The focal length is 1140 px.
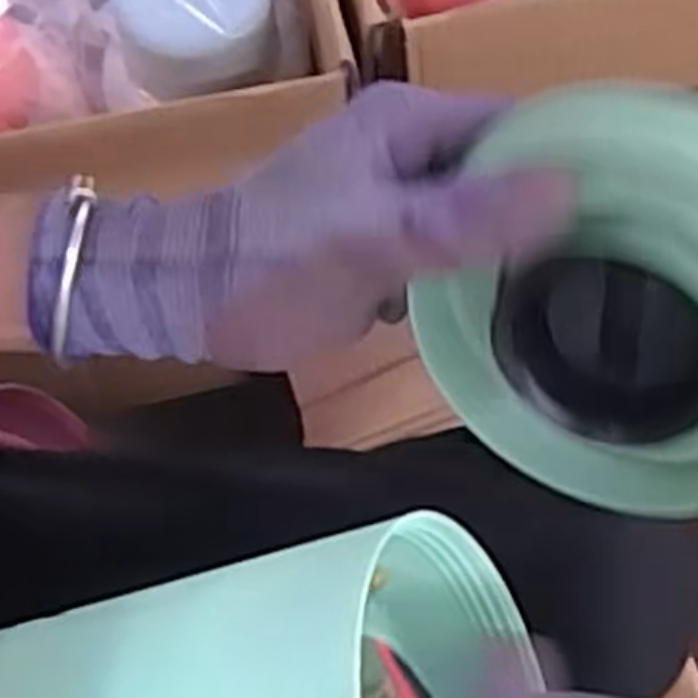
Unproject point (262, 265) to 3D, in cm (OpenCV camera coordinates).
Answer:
(-2.4, -2.3, 31.4)

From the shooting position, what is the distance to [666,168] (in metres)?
0.280

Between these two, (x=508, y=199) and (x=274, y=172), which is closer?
(x=508, y=199)

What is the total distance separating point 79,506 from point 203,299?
0.137 m

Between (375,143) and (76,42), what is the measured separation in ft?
1.245

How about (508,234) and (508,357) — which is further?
(508,357)

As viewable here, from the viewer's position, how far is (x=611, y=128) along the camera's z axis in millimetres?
287

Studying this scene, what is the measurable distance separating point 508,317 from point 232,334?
80mm

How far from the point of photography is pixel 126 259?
320 millimetres

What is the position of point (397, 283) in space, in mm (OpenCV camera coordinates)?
(13, -18, 317)

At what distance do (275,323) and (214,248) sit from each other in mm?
29

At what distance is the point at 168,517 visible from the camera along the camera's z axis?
0.410 m

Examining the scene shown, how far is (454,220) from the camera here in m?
0.298

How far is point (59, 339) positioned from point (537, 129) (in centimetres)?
15.3

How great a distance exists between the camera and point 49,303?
334 mm

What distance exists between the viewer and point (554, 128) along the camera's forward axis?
29.6cm

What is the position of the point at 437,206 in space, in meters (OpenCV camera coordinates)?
(0.023, -0.037, 0.299)

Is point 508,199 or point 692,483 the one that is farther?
point 692,483

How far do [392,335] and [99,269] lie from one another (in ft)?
1.097

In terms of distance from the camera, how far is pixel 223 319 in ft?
1.078

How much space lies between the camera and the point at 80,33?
647 mm
